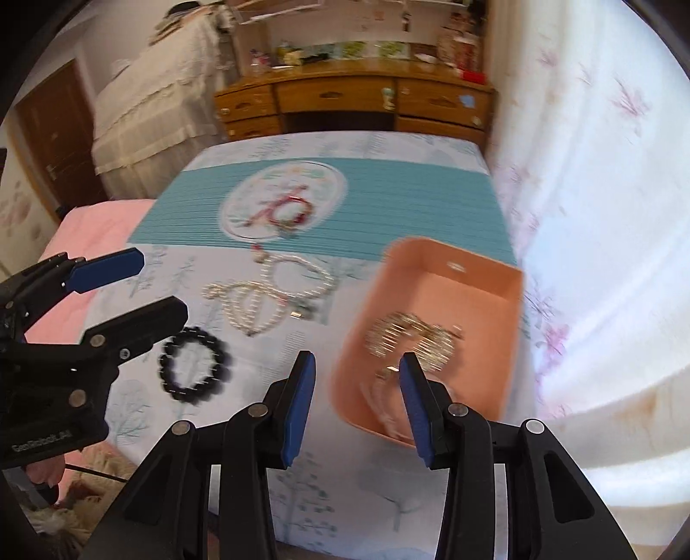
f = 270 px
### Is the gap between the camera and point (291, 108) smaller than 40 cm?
No.

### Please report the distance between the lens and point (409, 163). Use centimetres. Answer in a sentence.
The camera is separated from point (409, 163) by 40.7 cm.

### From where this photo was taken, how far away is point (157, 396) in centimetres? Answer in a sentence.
Looking through the camera, point (157, 396) is about 22.0 cm away.

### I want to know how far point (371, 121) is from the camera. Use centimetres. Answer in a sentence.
The photo places point (371, 121) at a depth of 86.7 cm.

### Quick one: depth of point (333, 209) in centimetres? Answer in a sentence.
Point (333, 209) is at a depth of 34.9 cm.

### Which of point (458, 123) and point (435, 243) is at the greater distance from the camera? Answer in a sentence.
Comparing point (435, 243) and point (458, 123), the more distant object is point (458, 123).

